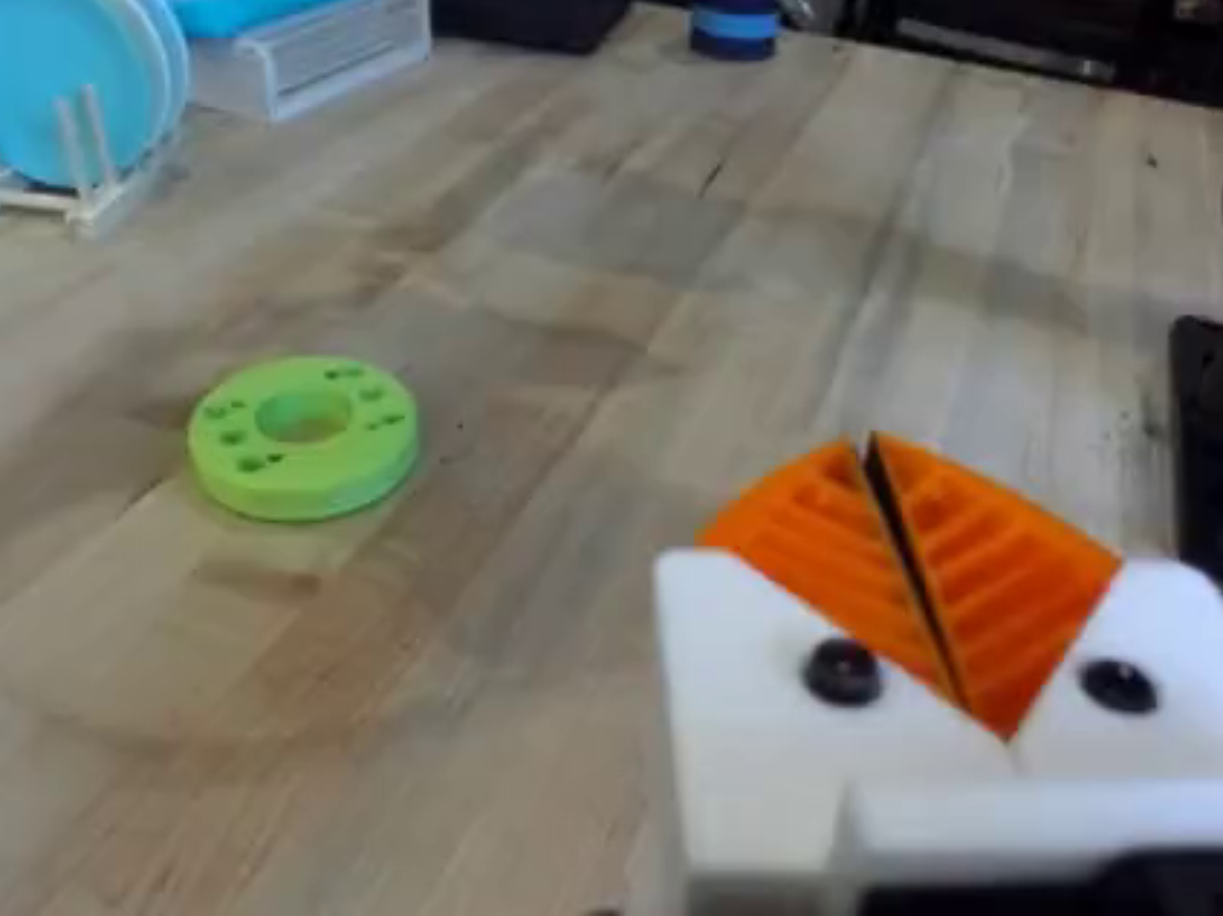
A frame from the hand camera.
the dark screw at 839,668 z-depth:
11.2 cm
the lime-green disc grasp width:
8.8 cm
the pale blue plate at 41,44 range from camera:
56.4 cm
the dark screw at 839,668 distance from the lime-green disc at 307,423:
36.4 cm
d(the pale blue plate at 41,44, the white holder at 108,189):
8.1 cm
